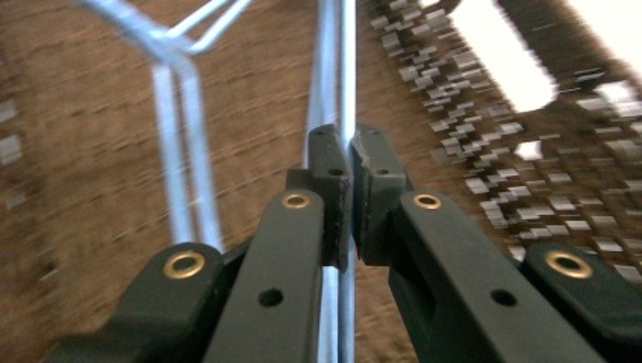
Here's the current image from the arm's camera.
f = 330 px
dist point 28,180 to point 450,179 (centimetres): 25
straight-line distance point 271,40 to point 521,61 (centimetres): 16
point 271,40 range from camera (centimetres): 24
